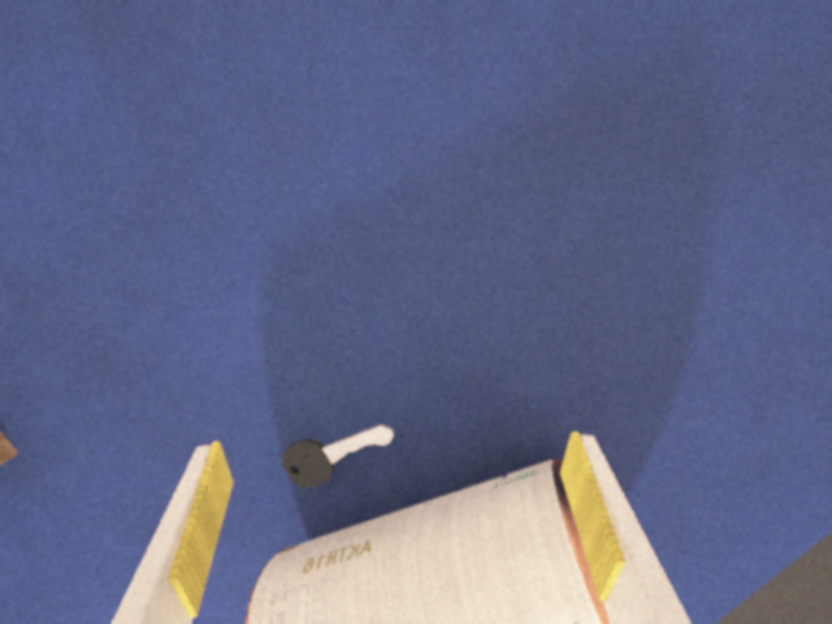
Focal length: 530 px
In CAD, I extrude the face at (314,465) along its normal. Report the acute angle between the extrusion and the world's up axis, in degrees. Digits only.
0

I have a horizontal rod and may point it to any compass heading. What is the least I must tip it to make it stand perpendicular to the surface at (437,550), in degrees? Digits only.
23

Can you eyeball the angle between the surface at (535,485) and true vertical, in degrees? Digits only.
1

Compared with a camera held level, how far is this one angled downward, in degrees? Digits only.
71

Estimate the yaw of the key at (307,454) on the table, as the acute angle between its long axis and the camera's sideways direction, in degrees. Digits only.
27

